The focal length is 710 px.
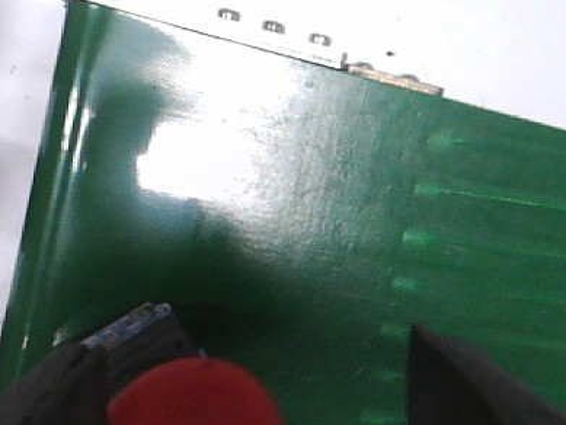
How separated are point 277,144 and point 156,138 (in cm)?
3.5

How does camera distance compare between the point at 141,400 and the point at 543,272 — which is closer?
the point at 141,400

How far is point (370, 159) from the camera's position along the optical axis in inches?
8.43

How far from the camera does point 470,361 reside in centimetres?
10.7

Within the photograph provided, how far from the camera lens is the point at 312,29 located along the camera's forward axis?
0.276m

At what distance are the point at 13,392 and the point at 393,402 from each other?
0.151 m

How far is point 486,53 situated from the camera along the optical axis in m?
0.294

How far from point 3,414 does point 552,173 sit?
18.7 cm

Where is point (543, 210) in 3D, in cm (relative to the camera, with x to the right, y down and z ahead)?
(8.2, -0.1, 22.9)

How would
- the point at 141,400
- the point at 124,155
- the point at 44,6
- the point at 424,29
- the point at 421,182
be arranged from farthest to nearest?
the point at 424,29 → the point at 44,6 → the point at 421,182 → the point at 124,155 → the point at 141,400

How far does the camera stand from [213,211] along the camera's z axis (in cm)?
20.5

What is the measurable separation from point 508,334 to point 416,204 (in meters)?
0.053

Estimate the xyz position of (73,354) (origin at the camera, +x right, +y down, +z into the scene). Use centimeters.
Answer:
(-3.3, 2.2, 11.1)

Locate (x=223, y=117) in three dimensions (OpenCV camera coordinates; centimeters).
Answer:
(-1.7, -2.7, 20.2)

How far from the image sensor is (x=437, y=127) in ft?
0.714

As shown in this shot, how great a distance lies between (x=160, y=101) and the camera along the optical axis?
0.197 meters

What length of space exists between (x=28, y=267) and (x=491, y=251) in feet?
0.457

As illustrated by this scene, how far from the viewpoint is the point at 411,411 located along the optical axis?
0.126 meters

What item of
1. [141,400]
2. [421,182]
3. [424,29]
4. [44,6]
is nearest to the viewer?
[141,400]

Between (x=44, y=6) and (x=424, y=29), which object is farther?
(x=424, y=29)

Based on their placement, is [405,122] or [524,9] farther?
[524,9]

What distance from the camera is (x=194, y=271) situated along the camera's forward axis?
20.5 centimetres
